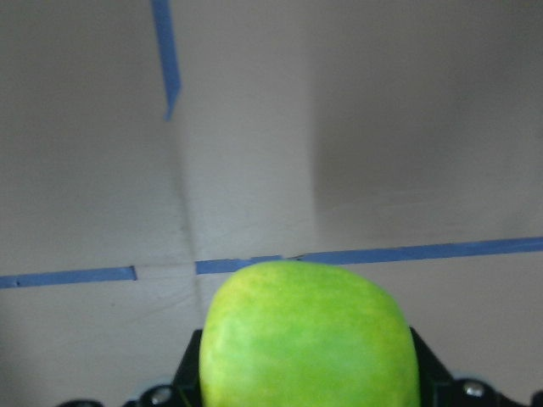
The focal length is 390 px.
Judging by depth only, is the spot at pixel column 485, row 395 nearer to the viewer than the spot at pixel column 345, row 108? yep
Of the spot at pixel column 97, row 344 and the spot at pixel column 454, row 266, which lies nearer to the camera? The spot at pixel column 454, row 266 is closest.
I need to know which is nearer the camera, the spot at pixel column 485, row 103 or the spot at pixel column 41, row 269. The spot at pixel column 485, row 103 sits closer.
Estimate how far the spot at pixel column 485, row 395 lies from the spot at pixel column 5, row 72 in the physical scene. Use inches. That's roughly 11.8 inches.
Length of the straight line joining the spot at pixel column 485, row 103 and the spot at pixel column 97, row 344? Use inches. Estimated: 13.0 inches.
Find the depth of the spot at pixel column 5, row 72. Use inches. Its depth is about 9.8 inches.
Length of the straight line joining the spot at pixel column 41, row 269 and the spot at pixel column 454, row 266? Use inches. They're about 11.9 inches apart.
